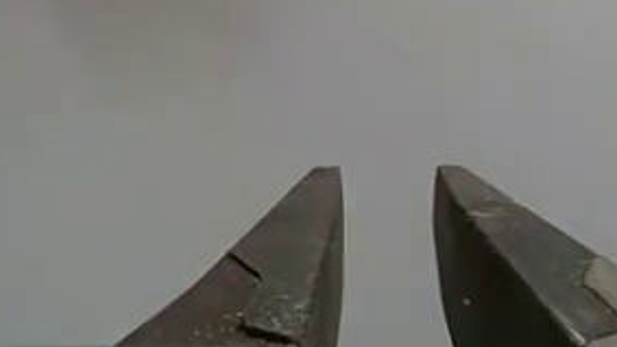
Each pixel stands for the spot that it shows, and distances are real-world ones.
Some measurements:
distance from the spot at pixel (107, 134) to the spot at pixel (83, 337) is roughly 0.083 m
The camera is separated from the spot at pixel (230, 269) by 0.074 m.
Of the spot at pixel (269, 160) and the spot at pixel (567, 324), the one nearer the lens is the spot at pixel (567, 324).
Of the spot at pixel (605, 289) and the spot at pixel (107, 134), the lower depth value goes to the spot at pixel (605, 289).
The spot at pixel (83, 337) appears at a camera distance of 0.278 m.
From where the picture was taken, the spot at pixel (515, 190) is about 0.244 m away.
